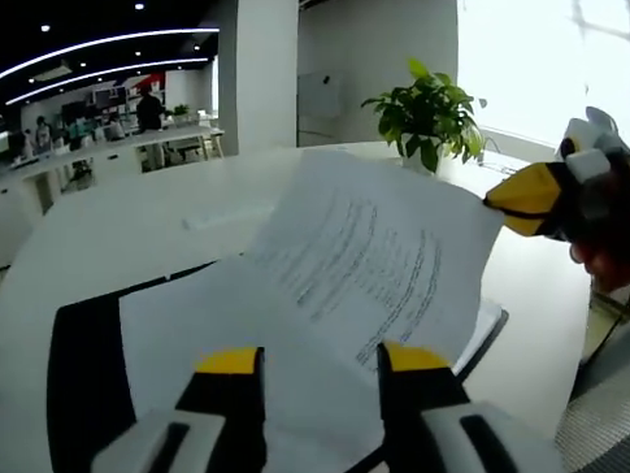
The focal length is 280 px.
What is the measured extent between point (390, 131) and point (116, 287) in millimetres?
849

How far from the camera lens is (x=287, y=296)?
291 mm

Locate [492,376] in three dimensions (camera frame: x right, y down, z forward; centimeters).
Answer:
(16.5, 13.4, 19.2)

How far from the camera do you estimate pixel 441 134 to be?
0.655m

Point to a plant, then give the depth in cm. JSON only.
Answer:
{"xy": [428, 118], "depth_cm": 70.3}

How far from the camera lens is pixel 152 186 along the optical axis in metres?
0.705

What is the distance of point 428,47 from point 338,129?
1550 millimetres

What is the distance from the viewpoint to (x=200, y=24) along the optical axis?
367.5 cm

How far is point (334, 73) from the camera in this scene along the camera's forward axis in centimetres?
288.3

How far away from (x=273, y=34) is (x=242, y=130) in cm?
112.3

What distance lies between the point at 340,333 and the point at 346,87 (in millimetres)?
3333

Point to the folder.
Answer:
(77,367)

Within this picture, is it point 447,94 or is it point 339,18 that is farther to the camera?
point 339,18

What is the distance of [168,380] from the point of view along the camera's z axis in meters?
0.194

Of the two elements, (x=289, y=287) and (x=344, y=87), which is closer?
(x=289, y=287)

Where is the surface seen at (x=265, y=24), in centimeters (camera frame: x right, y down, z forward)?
(-53.1, -219.6, 218.3)

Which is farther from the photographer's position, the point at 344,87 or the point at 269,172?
the point at 344,87

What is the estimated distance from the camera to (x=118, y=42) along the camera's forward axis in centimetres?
333.9

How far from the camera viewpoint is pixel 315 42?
3.148 m

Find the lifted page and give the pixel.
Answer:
(369,261)
